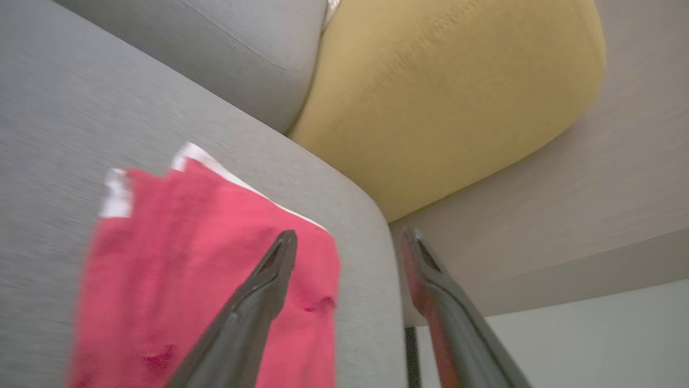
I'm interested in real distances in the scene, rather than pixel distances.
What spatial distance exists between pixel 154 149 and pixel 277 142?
0.422 feet

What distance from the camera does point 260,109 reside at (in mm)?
437

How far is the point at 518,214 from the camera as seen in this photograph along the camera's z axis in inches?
17.06

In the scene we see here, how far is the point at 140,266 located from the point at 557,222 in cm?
49.6

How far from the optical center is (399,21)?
321mm

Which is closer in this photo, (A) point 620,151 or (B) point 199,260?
(B) point 199,260

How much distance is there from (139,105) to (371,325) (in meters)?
0.278

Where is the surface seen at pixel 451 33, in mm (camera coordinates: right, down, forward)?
(120, -205, 293)

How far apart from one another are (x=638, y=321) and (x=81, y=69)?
84.0cm

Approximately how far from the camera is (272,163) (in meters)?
0.270

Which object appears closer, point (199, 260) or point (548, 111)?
point (199, 260)

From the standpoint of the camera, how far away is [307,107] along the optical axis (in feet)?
1.476

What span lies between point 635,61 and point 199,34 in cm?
64.0

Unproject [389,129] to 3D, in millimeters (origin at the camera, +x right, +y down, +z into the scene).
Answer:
(67, -128, 393)

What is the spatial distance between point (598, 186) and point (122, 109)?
55.1cm

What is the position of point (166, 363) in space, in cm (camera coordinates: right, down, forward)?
(-9.5, 7.8, 13.8)

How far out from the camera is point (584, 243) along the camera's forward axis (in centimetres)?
35.8

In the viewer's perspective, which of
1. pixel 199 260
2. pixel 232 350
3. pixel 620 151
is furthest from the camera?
pixel 620 151

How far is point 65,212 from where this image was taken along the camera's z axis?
0.139 meters

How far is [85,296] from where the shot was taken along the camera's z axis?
0.131m

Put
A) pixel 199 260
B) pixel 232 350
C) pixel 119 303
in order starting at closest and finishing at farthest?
1. pixel 232 350
2. pixel 119 303
3. pixel 199 260

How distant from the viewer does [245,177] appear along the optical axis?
23.6cm

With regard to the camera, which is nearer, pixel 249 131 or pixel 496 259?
pixel 249 131
